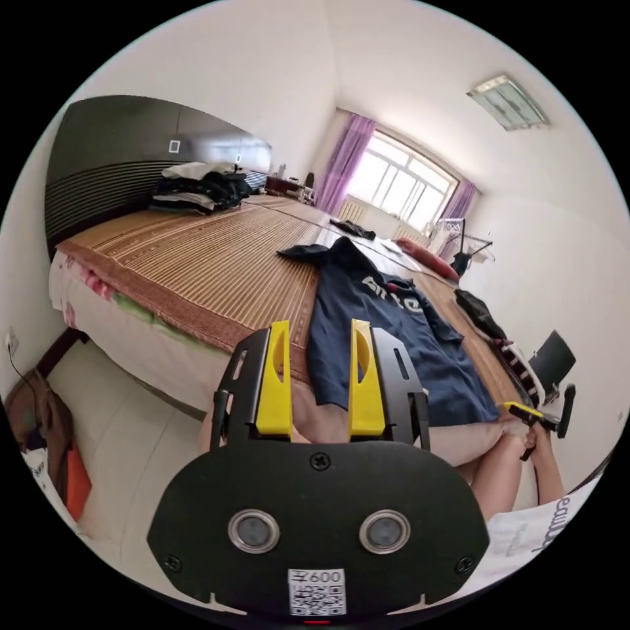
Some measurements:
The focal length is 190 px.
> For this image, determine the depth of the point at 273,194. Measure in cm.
The point at 273,194 sits about 216.4cm away.
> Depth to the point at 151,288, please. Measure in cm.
Roughly 29.5cm from the viewpoint.
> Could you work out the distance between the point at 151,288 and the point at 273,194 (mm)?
Best guess: 2510mm.
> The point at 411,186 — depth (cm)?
The point at 411,186 sits about 390.2cm away.
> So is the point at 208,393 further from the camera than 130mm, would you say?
Yep.
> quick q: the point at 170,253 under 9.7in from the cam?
Nope.
